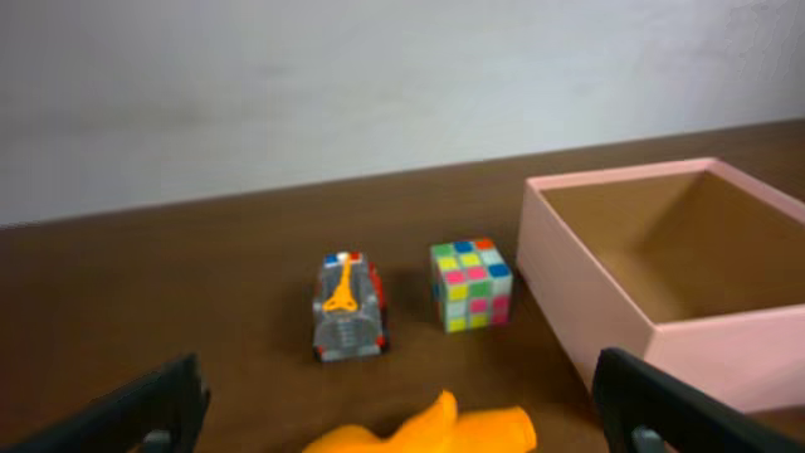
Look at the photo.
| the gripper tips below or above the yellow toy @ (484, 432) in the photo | above |
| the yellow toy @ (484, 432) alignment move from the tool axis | 5 cm right, 13 cm down |
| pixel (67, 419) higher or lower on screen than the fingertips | lower |
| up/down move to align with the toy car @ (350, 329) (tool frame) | 13 cm down |
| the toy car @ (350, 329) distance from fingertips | 22 cm |
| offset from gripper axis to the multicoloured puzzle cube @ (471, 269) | 6 cm right, 11 cm down |
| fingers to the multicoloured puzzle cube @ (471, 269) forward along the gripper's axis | 22 cm |
